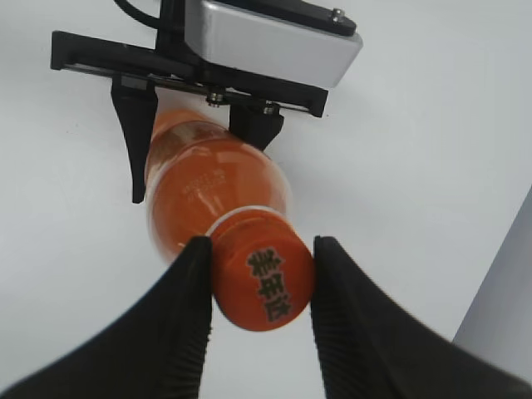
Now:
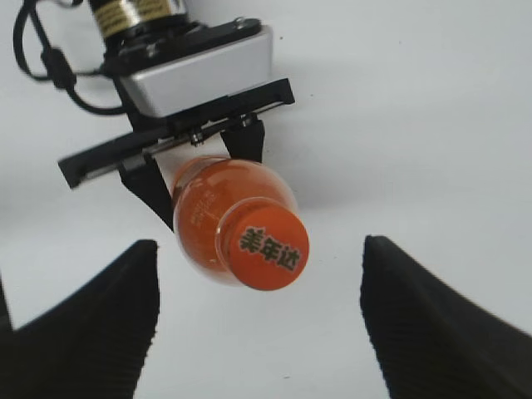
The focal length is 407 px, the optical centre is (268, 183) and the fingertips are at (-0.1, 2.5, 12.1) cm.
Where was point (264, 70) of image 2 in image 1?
[333, 77]
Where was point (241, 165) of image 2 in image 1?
[257, 155]
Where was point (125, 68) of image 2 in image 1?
out of view
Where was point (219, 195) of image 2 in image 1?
[228, 181]
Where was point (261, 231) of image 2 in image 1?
[278, 262]
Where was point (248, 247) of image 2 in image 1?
[255, 267]
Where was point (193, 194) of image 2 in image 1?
[196, 161]
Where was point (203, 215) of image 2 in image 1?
[200, 192]
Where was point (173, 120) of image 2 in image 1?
[206, 67]
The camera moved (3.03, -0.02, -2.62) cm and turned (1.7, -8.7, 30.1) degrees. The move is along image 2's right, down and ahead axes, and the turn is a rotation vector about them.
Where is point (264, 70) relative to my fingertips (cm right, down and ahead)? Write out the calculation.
Same point in image 1: (333, 77)
Lens distortion: small
Without the rotation = (333, 77) rotated by (-1.7, 8.7, -30.1) degrees = (334, 52)
Disparity in x = 334 - 264 = 70 px
Pixels from centre = 334 - 268 = 66 px
Depth = (focal length * move right - pixels from centre * move ahead) / disparity = (407 * 3.03 - 66 * (-2.62)) / 70 = (1233.21 - (-172.92)) / 70 = 1406.13 / 70 = 20.1 cm
Right of the camera = (x - centre x) * depth / focal length = (264 - 268) * 20.1 / 407 = -0.2 cm
Down from the camera = (y - centre y) * depth / focal length = (70 - 183) * 20.1 / 407 = -5.6 cm
From the fingertips = (right, down, depth) - fingertips = (-0.2, -5.6, 20.1) - (-0.1, 2.5, 12.1) = (-0.1, -8.1, 8.0) cm
Is that point where the fingertips would close? no
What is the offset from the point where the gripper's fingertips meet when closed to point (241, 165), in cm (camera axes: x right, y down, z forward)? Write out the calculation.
Same point in image 1: (257, 155)
Lens distortion: small
Without the rotation = (257, 155) rotated by (-1.7, 8.7, -30.1) degrees = (307, 160)
Disparity in x = 307 - 241 = 66 px
Pixels from centre = 307 - 268 = 39 px
Depth = (focal length * move right - pixels from centre * move ahead) / disparity = (407 * 3.03 - 39 * (-2.62)) / 66 = (1233.21 - (-102.18)) / 66 = 1335.39 / 66 = 20.2 cm
Right of the camera = (x - centre x) * depth / focal length = (241 - 268) * 20.2 / 407 = -1.3 cm
Down from the camera = (y - centre y) * depth / focal length = (165 - 183) * 20.2 / 407 = -0.9 cm
From the fingertips = (right, down, depth) - fingertips = (-1.3, -0.9, 20.2) - (-0.1, 2.5, 12.1) = (-1.2, -3.4, 8.1) cm
Is that point where the fingertips would close? no
